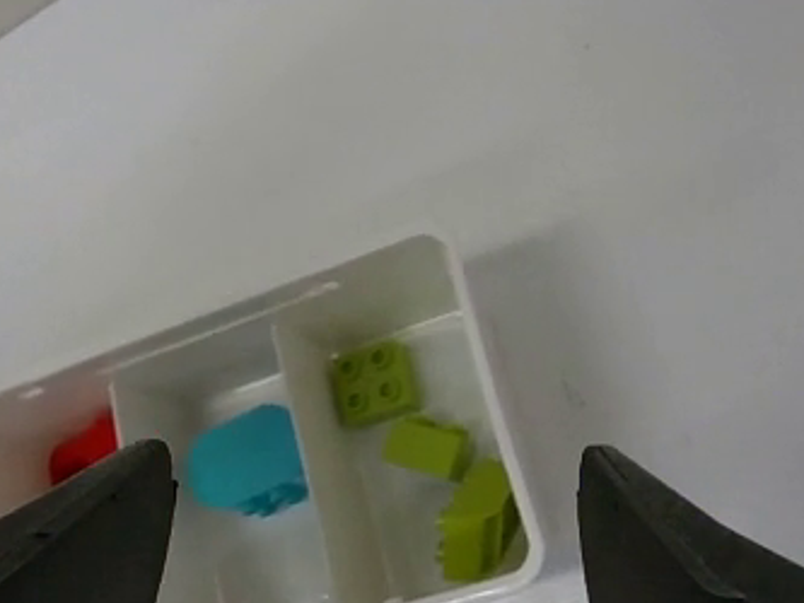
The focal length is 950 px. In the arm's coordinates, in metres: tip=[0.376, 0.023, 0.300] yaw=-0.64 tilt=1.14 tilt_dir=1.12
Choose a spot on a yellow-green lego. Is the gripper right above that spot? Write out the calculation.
Yellow-green lego: pixel (373, 377)
Spot straight below the gripper: (638, 531)
Offset right in the picture ~ -0.111 m
Offset up in the picture ~ 0.069 m
Picture right, in the arm's axes = (cos(yaw), sin(yaw)) = (cos(-0.64), sin(-0.64)) = (0.802, -0.597)
Picture up, in the arm's axes = (-sin(yaw), cos(yaw)) = (0.597, 0.802)
Move = offset right * picture right + offset up * picture up = -0.111 * (0.802, -0.597) + 0.069 * (0.597, 0.802) = (-0.048, 0.122) m
Goal = tip + move = (0.376, 0.023) + (-0.048, 0.122) = (0.328, 0.145) m
Length of the move = sqrt((-0.048)**2 + 0.122**2) = 0.131 m
Lined up (within 0.02 m)? 0.131 >= 0.02, so no
